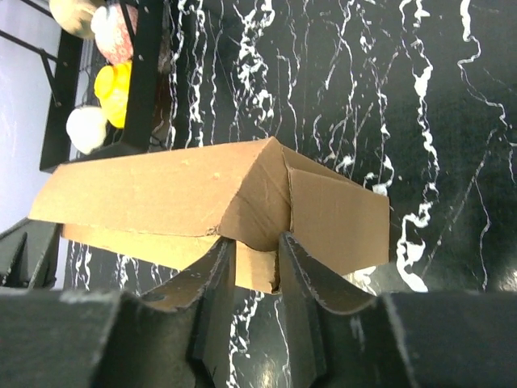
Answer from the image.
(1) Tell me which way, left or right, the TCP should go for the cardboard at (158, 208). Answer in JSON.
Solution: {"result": "left"}
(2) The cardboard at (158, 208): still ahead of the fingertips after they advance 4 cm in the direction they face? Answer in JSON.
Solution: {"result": false}
